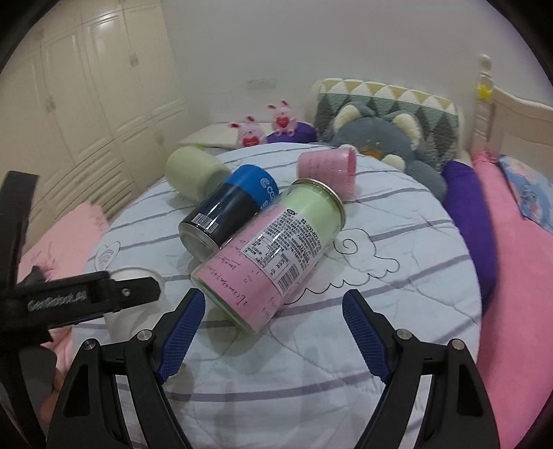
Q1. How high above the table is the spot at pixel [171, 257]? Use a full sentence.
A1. Relative to the table, the height of the spot at pixel [171, 257] is 0.0 centimetres.

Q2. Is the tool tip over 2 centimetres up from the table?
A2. yes

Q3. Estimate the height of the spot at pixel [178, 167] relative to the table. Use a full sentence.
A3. The spot at pixel [178, 167] is 5.8 centimetres above the table.

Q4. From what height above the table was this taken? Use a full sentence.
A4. The lens's height over the table is 16.4 centimetres.

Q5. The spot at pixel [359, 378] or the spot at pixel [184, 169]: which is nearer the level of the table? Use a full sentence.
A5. The one that's lower is the spot at pixel [359, 378].

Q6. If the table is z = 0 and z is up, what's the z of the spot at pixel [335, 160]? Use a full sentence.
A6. Relative to the table, the height of the spot at pixel [335, 160] is 5.1 centimetres.

